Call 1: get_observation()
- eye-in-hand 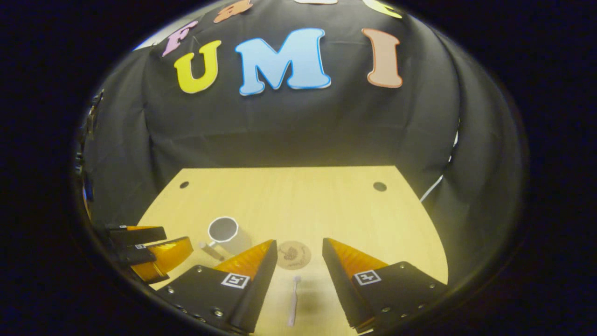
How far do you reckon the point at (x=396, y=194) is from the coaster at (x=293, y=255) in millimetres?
Approximately 391 millimeters.
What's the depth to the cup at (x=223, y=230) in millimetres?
Approximately 301 millimeters.
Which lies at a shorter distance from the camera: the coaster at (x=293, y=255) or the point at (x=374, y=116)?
The coaster at (x=293, y=255).
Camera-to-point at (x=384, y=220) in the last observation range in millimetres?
Approximately 353 millimeters.
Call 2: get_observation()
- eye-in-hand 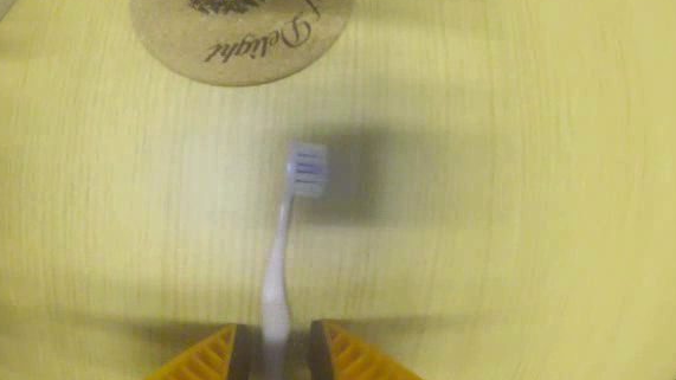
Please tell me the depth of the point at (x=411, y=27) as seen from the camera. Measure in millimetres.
Approximately 137 millimeters.
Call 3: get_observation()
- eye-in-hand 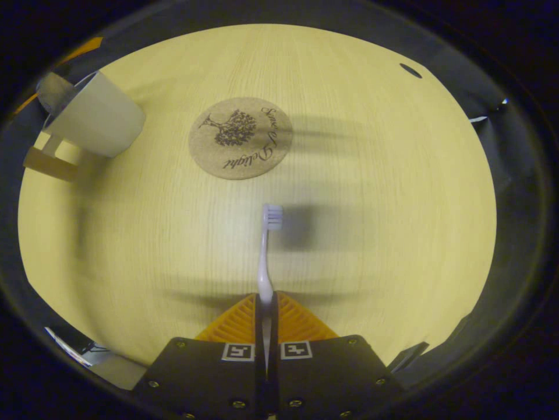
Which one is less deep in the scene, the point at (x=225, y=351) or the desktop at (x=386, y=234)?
The point at (x=225, y=351).
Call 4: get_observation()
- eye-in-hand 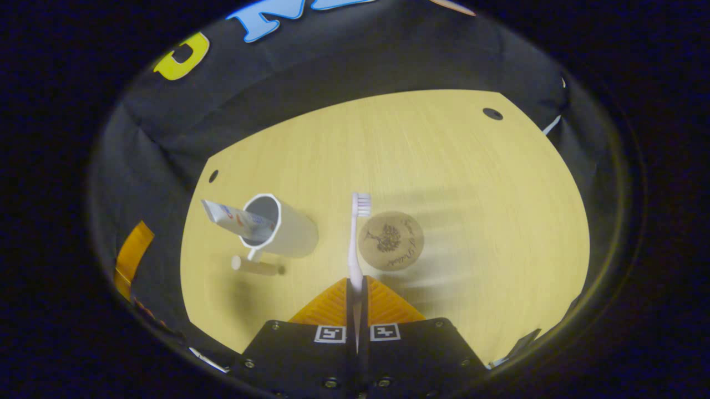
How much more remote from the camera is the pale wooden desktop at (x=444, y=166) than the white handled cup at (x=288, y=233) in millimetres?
Approximately 61 millimeters.
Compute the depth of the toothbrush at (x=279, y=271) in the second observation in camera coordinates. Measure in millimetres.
Approximately 132 millimeters.
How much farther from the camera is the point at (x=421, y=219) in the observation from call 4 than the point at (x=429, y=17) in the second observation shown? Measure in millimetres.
82 millimeters.
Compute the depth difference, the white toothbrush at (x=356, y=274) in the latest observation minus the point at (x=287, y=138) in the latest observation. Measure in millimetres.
Approximately -215 millimeters.
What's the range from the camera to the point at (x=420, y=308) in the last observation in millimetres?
Approximately 183 millimeters.
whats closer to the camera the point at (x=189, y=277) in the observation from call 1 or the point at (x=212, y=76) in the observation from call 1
The point at (x=189, y=277) in the observation from call 1.
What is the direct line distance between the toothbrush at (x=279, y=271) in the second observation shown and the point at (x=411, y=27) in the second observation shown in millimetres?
Approximately 114 millimeters.
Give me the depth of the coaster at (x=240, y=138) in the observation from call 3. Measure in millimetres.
Approximately 140 millimeters.
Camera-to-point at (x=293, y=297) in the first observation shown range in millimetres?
Approximately 213 millimeters.
